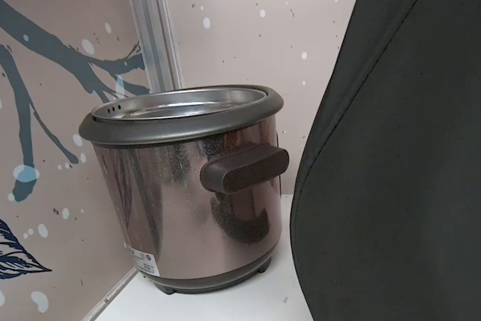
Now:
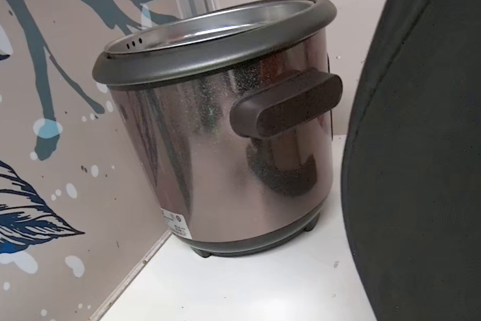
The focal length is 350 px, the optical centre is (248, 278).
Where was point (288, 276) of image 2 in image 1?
[245, 310]
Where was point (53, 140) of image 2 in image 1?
[30, 184]
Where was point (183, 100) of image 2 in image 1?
[160, 160]
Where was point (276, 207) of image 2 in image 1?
[234, 251]
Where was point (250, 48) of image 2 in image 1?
[217, 125]
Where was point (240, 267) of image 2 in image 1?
[201, 303]
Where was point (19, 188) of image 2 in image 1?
out of view
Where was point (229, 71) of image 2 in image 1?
[200, 141]
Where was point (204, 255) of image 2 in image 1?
[168, 292]
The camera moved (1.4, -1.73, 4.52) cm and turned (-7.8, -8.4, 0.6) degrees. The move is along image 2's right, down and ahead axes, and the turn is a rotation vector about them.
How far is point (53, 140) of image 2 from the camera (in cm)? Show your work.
Match in image 1: (30, 184)
Lens distortion: small, but non-square pixels can throw off triangulation
Depth by eye ~ 35.5 cm
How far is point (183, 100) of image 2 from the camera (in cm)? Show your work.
Match in image 1: (160, 160)
Lens distortion: small, but non-square pixels can throw off triangulation
Depth by eye ~ 24.2 cm
